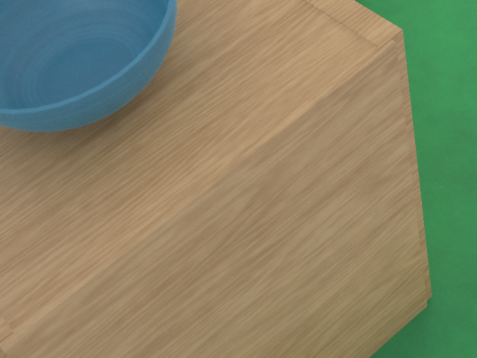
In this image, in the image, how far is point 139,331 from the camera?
462 millimetres

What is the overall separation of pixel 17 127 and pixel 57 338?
0.11 meters

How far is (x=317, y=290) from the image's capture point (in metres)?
0.56

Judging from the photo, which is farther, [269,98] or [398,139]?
[398,139]

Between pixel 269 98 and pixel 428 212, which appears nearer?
pixel 269 98

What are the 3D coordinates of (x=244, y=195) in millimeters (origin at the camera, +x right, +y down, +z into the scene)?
(3, 9, 453)

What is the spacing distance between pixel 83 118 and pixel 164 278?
0.09m

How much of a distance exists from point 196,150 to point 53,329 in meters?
0.12

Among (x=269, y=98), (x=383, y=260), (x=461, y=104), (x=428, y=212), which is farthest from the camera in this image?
(x=461, y=104)

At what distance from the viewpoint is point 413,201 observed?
1.892 ft

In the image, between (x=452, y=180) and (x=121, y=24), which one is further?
(x=452, y=180)

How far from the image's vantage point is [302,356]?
603mm

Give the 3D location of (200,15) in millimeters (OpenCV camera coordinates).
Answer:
(-23, -99, 513)

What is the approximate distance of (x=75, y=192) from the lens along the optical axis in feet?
1.48

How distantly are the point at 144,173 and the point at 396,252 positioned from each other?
231 millimetres

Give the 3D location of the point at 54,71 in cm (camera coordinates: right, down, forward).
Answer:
(-11.0, -6.4, 50.7)

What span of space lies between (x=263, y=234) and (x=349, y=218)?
0.08m

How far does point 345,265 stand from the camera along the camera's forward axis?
0.57 m

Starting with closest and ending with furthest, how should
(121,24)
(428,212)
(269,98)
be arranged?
(269,98)
(121,24)
(428,212)

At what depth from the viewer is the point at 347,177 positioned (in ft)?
1.67

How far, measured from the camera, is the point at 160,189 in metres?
0.44

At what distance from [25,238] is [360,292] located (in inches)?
10.26

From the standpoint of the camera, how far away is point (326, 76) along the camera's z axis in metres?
0.46
